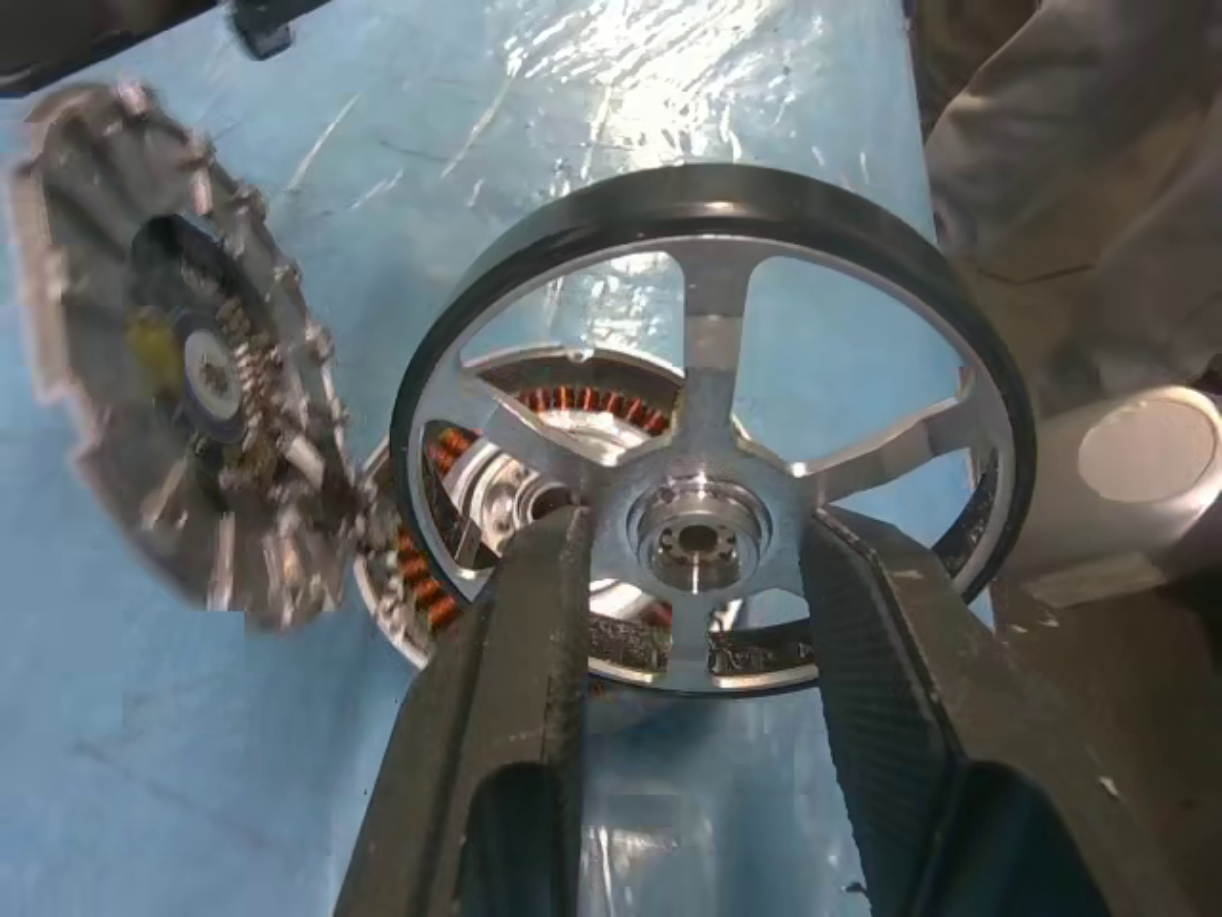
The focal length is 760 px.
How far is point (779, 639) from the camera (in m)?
0.12
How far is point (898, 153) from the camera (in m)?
0.28
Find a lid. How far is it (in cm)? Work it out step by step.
Position in the image: (184, 352)
Opposite edges: (52, 95), (307, 619)
Size in the image = √((307 - 52)² + (619 - 95)²) = 583 px
Physical size ≈ 8.8 cm
Distance from the camera = focal length · physical size / size in the image = 760 · 8.8 / 583 = 11.5 cm
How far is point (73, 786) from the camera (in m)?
0.17
